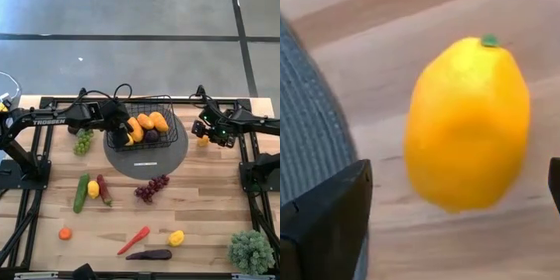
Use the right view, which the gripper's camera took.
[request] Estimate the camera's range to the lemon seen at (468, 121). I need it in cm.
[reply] 10.6 cm from the camera.
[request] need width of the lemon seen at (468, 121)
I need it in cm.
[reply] The lemon seen at (468, 121): about 4.2 cm.
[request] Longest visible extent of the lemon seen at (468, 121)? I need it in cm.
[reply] I make the lemon seen at (468, 121) about 6.3 cm.
